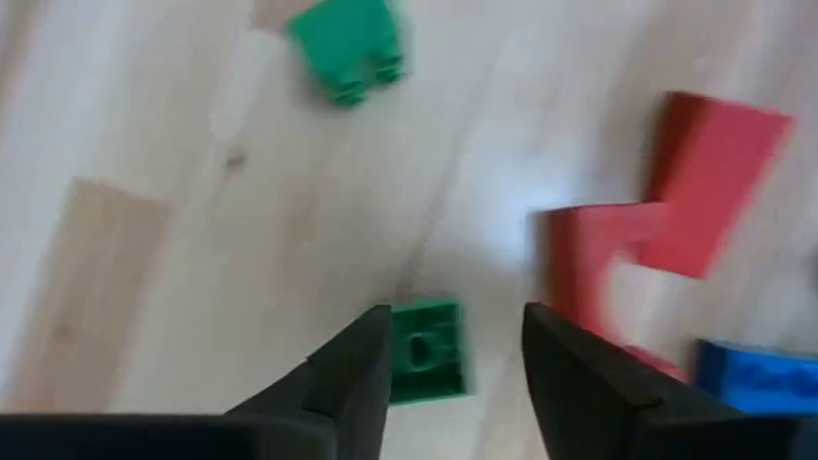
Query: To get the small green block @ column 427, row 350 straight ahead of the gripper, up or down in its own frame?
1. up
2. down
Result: 2.
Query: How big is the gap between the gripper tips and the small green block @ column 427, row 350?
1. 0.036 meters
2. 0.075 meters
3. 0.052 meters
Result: 1.
